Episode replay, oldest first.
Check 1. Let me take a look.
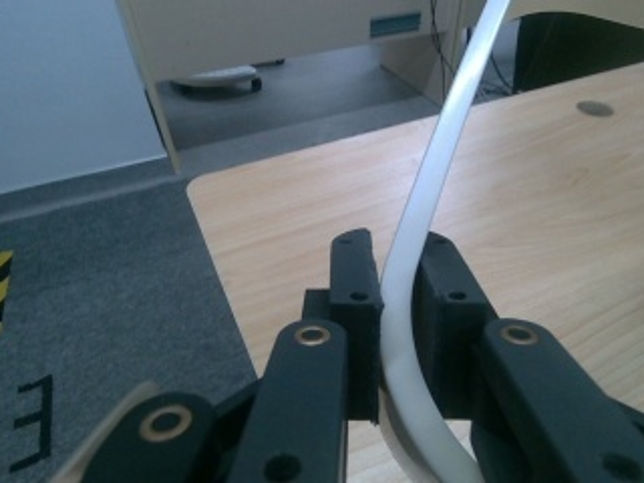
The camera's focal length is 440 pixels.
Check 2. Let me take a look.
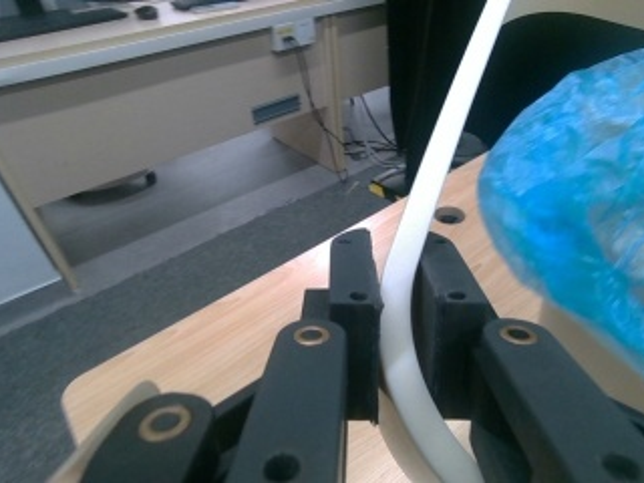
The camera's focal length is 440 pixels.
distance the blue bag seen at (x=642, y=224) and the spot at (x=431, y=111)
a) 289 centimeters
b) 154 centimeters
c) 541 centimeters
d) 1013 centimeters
b)
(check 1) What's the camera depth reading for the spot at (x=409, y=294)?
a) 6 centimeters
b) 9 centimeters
b)
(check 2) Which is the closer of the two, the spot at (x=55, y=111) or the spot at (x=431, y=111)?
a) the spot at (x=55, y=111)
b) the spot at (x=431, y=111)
a)
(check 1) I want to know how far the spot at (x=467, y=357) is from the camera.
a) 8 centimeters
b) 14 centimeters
a)
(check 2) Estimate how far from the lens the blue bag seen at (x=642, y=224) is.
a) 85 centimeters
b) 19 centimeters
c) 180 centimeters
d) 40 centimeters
b)
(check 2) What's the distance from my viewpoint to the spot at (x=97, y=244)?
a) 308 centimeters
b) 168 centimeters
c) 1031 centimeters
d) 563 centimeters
b)
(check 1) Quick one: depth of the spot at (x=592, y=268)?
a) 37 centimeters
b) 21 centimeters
a)
